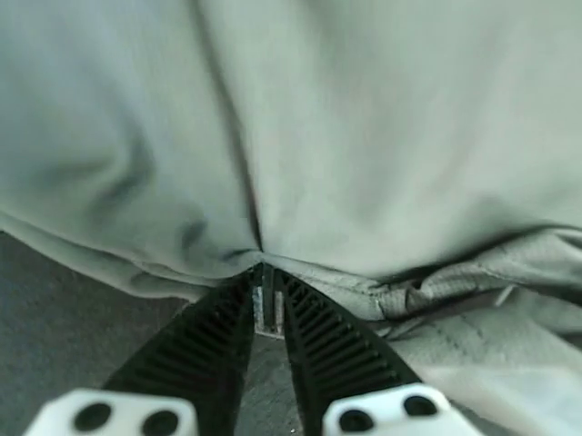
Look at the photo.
Depth to the spot at (x=207, y=213), please. Measure in millimetres.
132 millimetres
Judge whether the spot at (x=209, y=228) lies more than 58 millimetres away from the camera.
Yep
how far away is the spot at (x=264, y=26) from the camera in this shot
Measure in millimetres.
98 millimetres
Which is farther away in this picture, the spot at (x=352, y=381) or the spot at (x=91, y=173)?
The spot at (x=91, y=173)
Verify: the spot at (x=288, y=88) has smaller depth from the camera than the spot at (x=422, y=401).
Nope
How far is the spot at (x=288, y=88) away from the spot at (x=209, y=228), in millimetres?
53 millimetres
How much distance lies between the spot at (x=422, y=401) and the spot at (x=264, y=26), point to point, in millimetres?
88 millimetres
